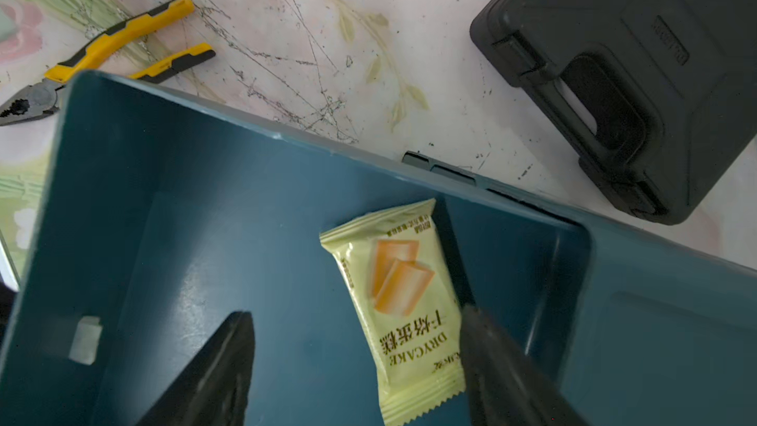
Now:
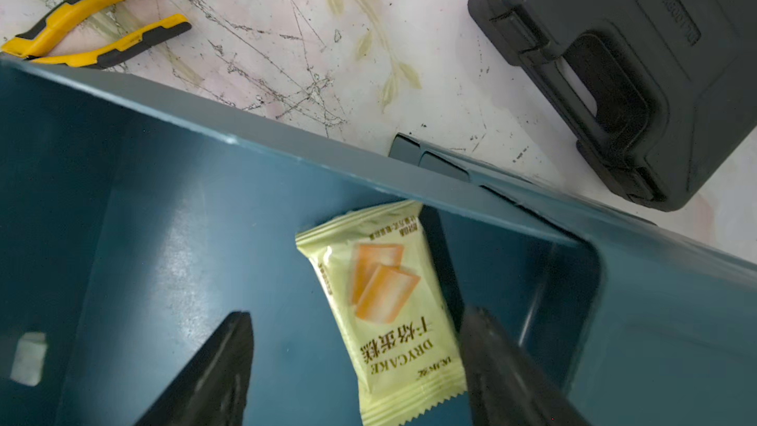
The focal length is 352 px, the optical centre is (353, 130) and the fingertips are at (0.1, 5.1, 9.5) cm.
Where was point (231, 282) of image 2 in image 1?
[259, 279]
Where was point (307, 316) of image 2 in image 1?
[329, 311]
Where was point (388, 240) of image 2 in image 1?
[404, 237]
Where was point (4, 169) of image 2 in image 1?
[91, 165]
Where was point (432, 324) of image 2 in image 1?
[446, 318]
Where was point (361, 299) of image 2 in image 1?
[380, 293]
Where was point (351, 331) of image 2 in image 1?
[371, 323]
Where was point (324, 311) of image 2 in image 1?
[346, 304]
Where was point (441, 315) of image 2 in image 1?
[454, 309]
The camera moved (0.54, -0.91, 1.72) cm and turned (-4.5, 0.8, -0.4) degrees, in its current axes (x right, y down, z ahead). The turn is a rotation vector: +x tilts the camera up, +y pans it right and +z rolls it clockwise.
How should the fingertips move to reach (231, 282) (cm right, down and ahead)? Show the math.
Match in image 1: (259, 279)
Lens distortion: small
Without the rotation = (259, 279) rotated by (4.5, -0.8, 0.4) degrees = (256, 247)
Parallax in y = 247 - 282 = -35 px
Pixels from centre = 247 - 130 = 117 px
Depth = (focal length * move down - pixels from centre * move ahead) / parallax = (352 * (-0.91) - 117 * 1.72) / (-35) = (-320.32 - 201.24) / (-35) = -521.56 / (-35) = 14.9 cm
Right of the camera ~ -5.2 cm
Down from the camera ~ 6.0 cm
From the fingertips = (right, down, depth) - fingertips = (-5.2, 6.0, 14.9) - (0.1, 5.1, 9.5) = (-5.3, 0.9, 5.4) cm
Would closing now pinch that exact spot? no
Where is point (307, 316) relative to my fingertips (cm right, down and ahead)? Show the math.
Match in image 1: (329, 311)
Lens distortion: small
Without the rotation = (329, 311) rotated by (4.5, -0.8, 0.4) degrees = (324, 277)
Parallax in y = 277 - 316 = -39 px
Pixels from centre = 277 - 130 = 147 px
Depth = (focal length * move down - pixels from centre * move ahead) / parallax = (352 * (-0.91) - 147 * 1.72) / (-39) = (-320.32 - 252.84) / (-39) = -573.16 / (-39) = 14.7 cm
Right of the camera ~ -1.9 cm
Down from the camera ~ 7.2 cm
From the fingertips = (right, down, depth) - fingertips = (-1.9, 7.2, 14.7) - (0.1, 5.1, 9.5) = (-2.0, 2.1, 5.2) cm
Would closing now pinch that exact spot? no
